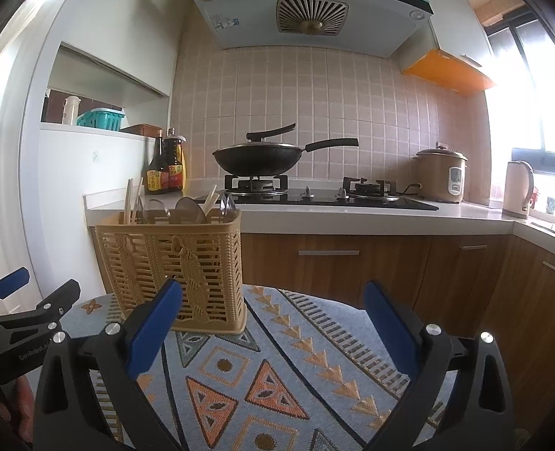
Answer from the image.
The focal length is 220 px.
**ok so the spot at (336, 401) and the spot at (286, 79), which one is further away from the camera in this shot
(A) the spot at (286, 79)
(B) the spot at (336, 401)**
(A) the spot at (286, 79)

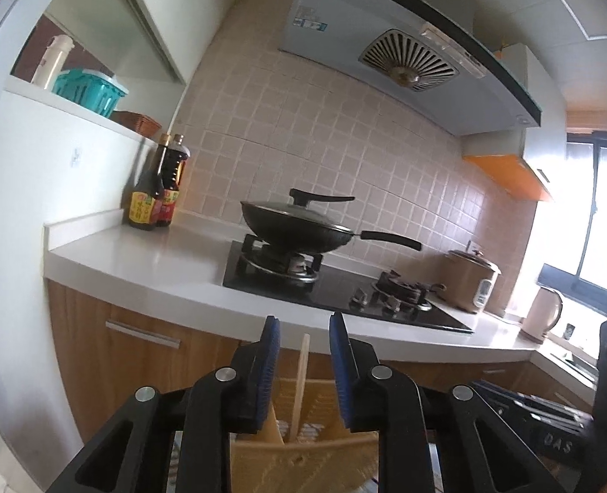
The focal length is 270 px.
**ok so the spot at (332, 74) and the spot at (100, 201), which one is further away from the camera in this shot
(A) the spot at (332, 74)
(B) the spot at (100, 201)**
(A) the spot at (332, 74)

